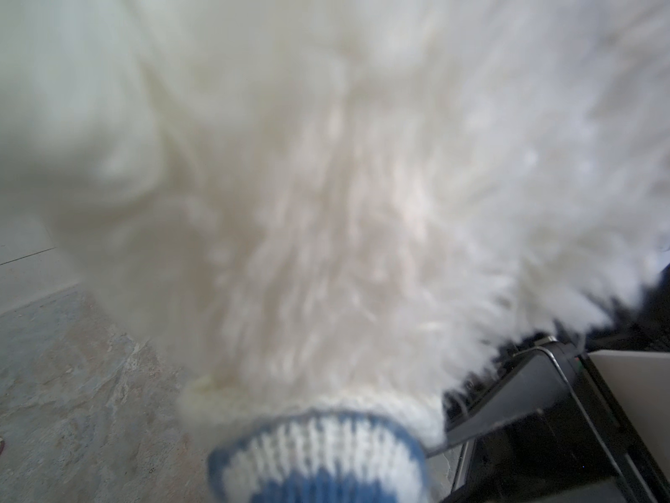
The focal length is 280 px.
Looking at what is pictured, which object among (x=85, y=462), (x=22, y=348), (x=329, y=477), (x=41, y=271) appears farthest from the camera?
(x=41, y=271)

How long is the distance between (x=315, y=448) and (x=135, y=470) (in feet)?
1.380

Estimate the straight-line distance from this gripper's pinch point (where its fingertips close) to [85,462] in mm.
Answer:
428

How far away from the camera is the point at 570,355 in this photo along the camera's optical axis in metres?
0.127

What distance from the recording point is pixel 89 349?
442 mm

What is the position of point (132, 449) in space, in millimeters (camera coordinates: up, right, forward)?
(-240, -263, 345)

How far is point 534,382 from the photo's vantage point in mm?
125

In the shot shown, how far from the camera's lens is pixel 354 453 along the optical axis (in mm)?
60

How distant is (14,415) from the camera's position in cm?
35.0

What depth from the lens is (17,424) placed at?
34.3 cm

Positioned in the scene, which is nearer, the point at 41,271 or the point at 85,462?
the point at 85,462

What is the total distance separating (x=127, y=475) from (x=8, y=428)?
0.174 metres

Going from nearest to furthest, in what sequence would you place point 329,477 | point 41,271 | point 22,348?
point 329,477 < point 22,348 < point 41,271

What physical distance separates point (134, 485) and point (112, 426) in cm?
8.6

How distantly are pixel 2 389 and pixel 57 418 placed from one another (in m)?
0.101

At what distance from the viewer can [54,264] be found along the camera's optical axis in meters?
0.522

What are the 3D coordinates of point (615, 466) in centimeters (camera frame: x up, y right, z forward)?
(-8.2, 11.6, 11.4)

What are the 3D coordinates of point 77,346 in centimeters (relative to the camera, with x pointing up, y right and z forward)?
(-14.6, -42.3, 44.2)

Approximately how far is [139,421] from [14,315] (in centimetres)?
32.3

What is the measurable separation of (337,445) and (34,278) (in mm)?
711

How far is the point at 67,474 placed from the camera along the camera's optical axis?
1.027 feet

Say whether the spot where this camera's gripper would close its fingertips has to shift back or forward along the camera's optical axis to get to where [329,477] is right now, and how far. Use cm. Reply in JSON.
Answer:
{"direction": "back", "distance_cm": 3.3}

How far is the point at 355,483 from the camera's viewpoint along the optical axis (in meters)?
0.058

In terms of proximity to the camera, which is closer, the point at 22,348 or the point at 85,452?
the point at 85,452

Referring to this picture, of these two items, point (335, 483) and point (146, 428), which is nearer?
point (335, 483)

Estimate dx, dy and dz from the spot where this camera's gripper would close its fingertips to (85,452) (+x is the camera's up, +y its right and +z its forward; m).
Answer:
(-0.181, -0.313, 0.242)
